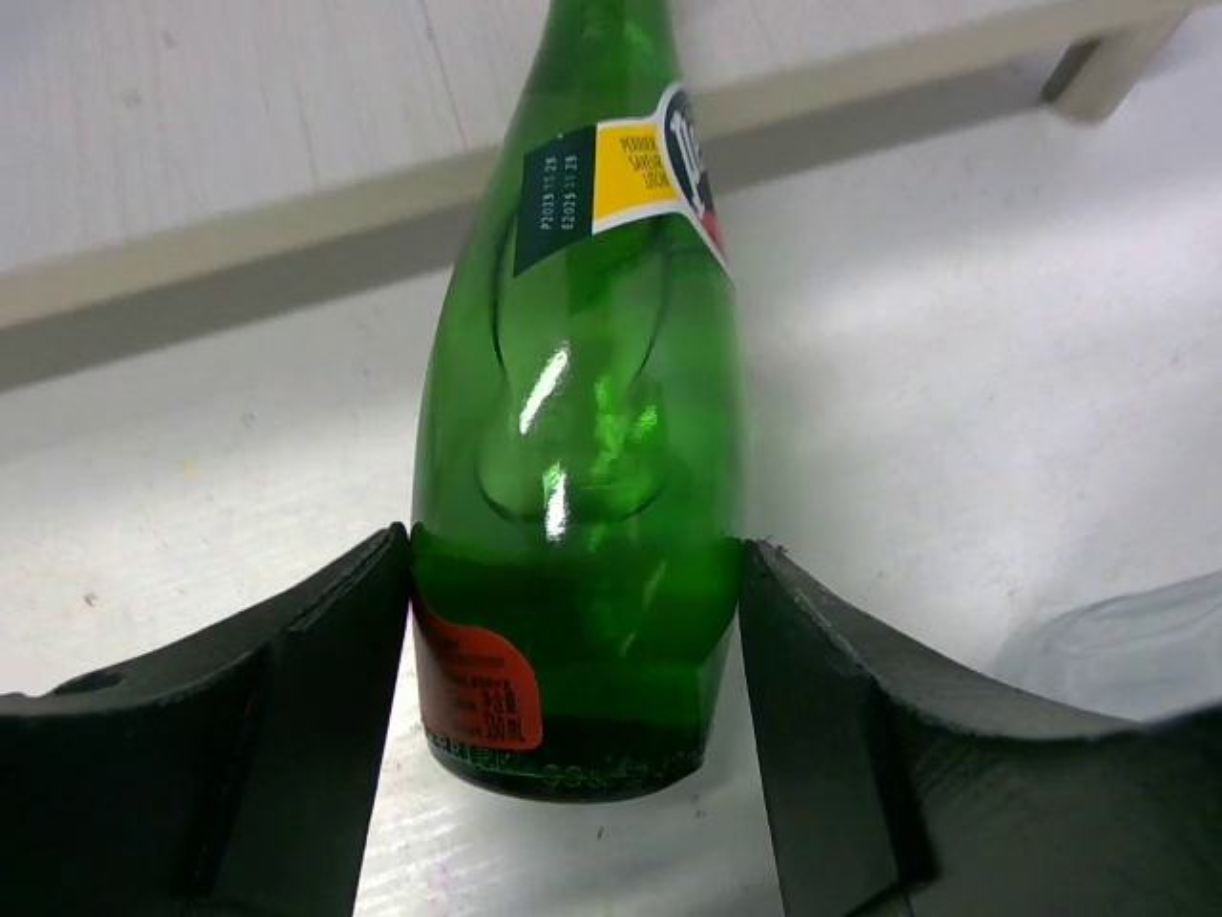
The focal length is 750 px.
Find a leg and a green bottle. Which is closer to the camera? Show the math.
Leg: pixel (1096, 75), depth: about 23.9 cm
Green bottle: pixel (579, 549), depth: about 12.2 cm
Depths: 12.2 < 23.9
Closer: green bottle
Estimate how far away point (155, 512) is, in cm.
21.1
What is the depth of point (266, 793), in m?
0.084
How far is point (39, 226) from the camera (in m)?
0.168
